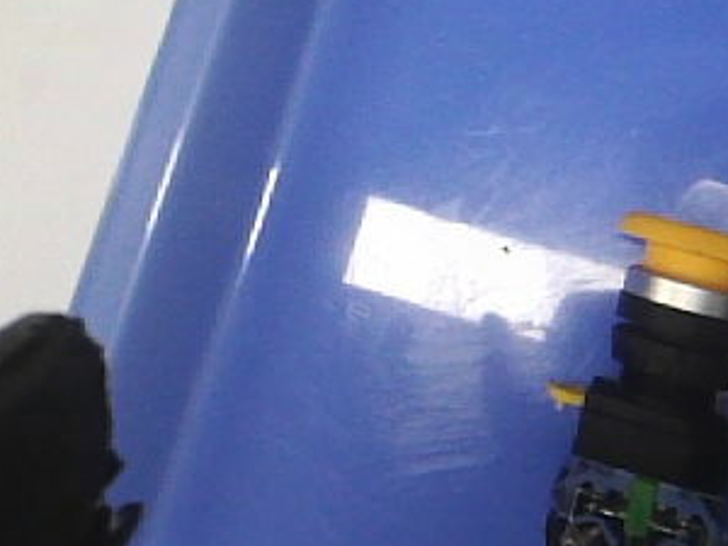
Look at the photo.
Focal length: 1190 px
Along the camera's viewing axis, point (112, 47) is 31 centimeters out.
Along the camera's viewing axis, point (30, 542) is 9 centimeters out.
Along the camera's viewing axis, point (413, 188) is 29 centimeters out.
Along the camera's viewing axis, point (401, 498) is 29 centimeters out.
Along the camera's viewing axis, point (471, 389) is 29 centimeters out.
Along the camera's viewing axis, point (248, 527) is 30 centimeters out.
